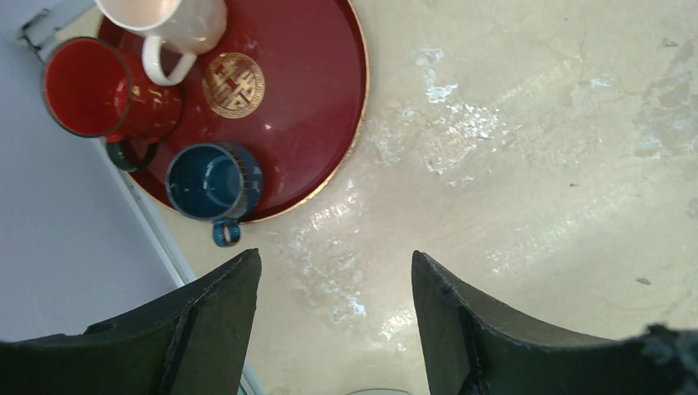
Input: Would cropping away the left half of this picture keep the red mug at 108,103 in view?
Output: no
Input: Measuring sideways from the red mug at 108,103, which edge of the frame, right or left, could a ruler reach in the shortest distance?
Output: left
